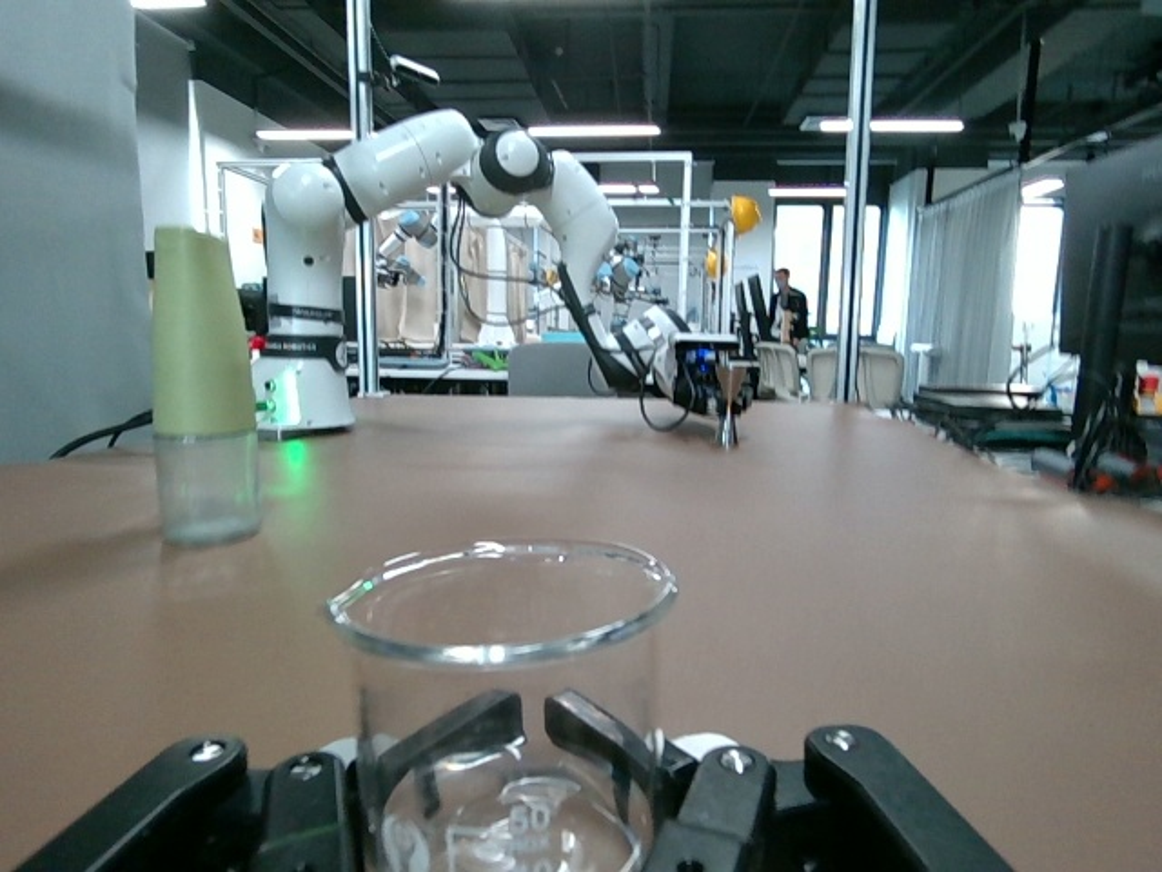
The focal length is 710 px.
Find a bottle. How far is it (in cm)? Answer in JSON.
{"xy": [204, 395], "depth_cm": 51.8}
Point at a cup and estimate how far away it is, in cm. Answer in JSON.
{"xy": [511, 743], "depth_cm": 10.4}
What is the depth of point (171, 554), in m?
0.510
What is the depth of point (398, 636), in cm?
14.3
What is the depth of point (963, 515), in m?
0.655
